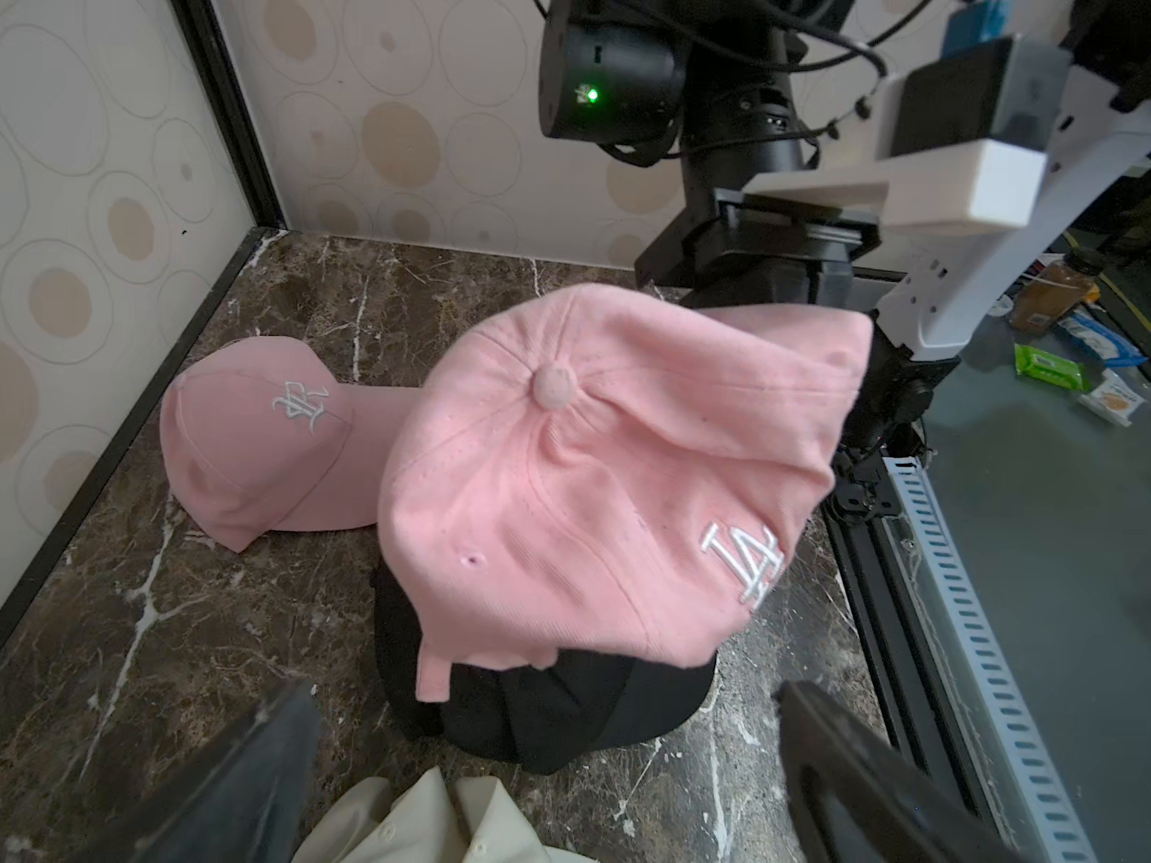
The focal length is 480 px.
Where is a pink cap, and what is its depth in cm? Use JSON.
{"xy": [608, 472], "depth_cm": 15.6}
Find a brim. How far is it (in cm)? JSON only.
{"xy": [339, 505], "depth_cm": 44.4}
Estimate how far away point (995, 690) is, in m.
0.418
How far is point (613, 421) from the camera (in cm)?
15.4
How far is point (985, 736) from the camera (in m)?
0.397
